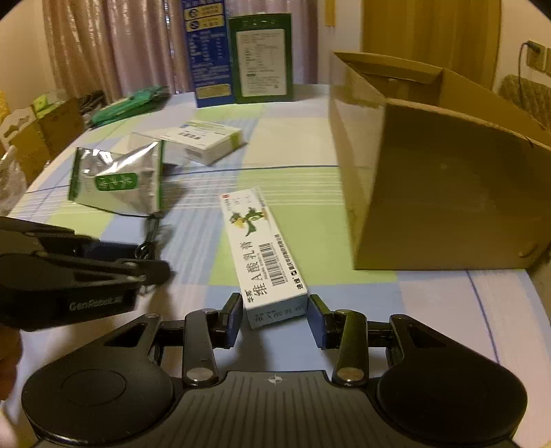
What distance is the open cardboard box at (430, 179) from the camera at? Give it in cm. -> 12.1 cm
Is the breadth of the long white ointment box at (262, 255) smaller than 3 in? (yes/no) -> Yes
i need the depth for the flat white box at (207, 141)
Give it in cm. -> 31.7 cm
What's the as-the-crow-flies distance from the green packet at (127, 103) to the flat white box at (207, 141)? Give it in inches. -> 15.7 in
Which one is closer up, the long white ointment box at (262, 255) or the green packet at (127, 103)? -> The long white ointment box
